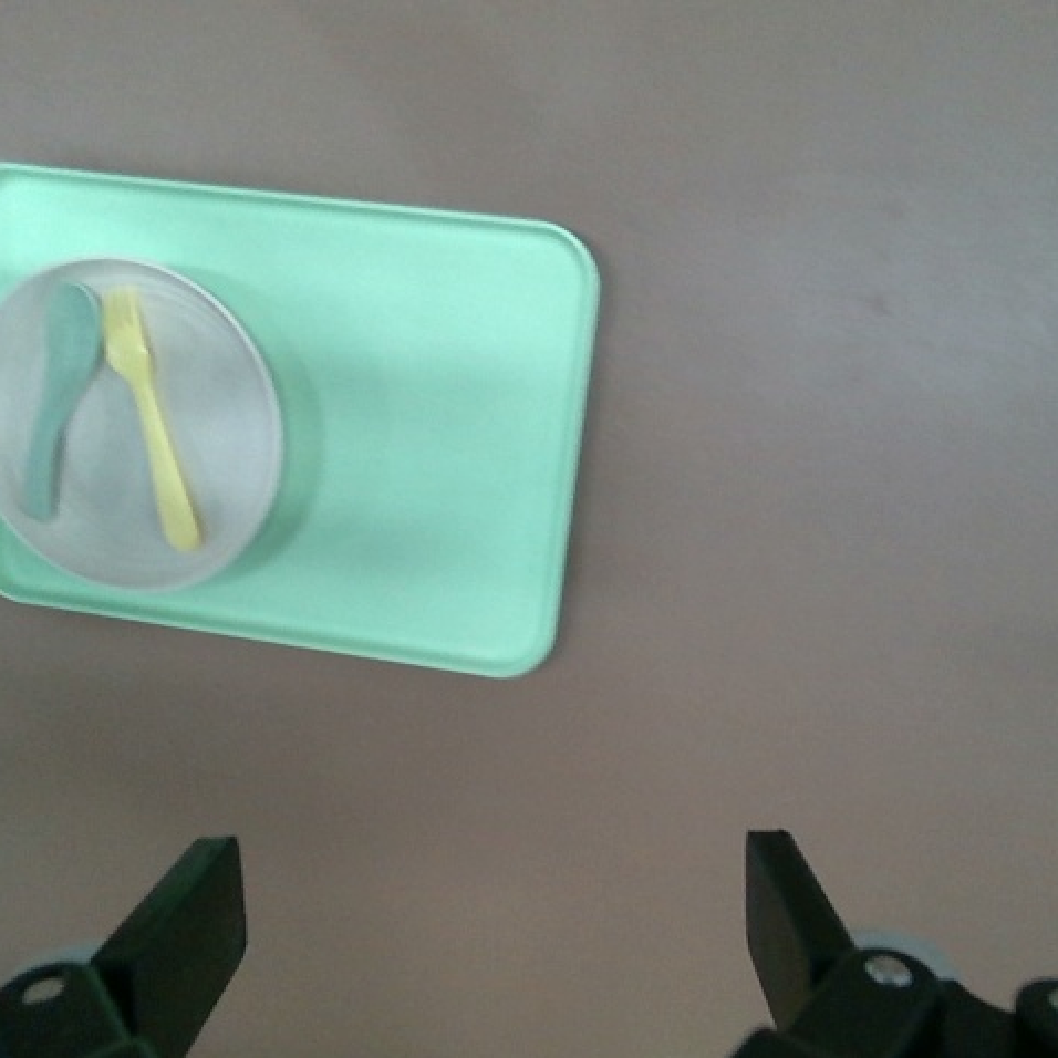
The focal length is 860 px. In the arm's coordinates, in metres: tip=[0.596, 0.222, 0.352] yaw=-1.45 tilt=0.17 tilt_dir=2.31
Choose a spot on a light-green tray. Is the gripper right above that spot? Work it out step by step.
Light-green tray: at (426, 337)
Spot straight below the gripper: (608, 511)
Offset right in the image ≈ -0.106 m
Offset up in the image ≈ 0.100 m
Image right, in the arm's axes = (cos(yaw), sin(yaw)) = (cos(-1.45), sin(-1.45)) = (0.121, -0.993)
Image up, in the arm's axes = (-sin(yaw), cos(yaw)) = (0.993, 0.121)
Move = offset right · image right + offset up · image up = -0.106 · (0.121, -0.993) + 0.100 · (0.993, 0.121) = (0.086, 0.117) m
Target = tip + move = (0.596, 0.222) + (0.086, 0.117) = (0.682, 0.339) m
Length of the move = √(0.086² + 0.117²) = 0.145 m
Lined up (within 0.02 m)? 0.145 ≥ 0.02, so no
